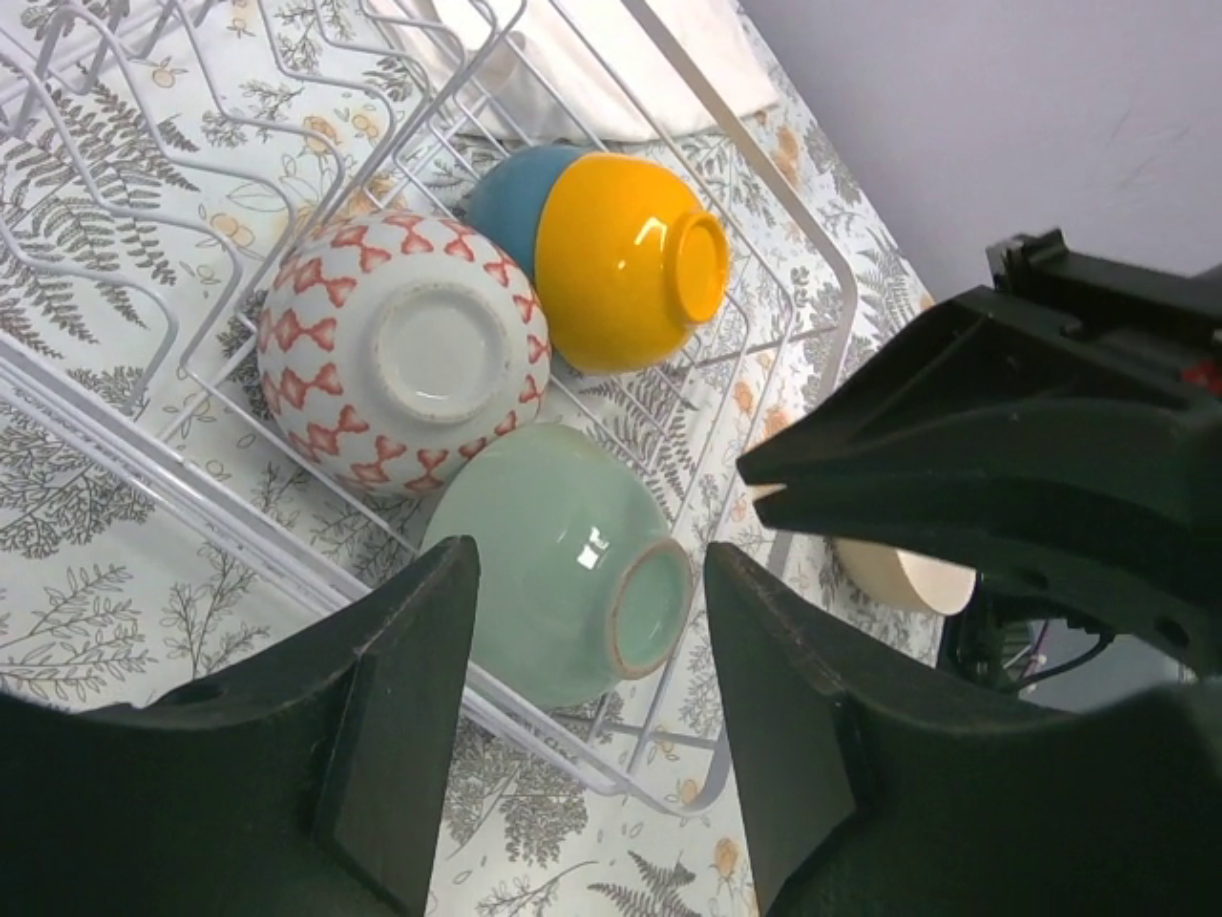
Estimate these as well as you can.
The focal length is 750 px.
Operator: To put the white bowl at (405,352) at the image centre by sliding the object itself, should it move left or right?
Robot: right
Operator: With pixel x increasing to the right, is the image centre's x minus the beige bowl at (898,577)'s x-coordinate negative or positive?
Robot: negative
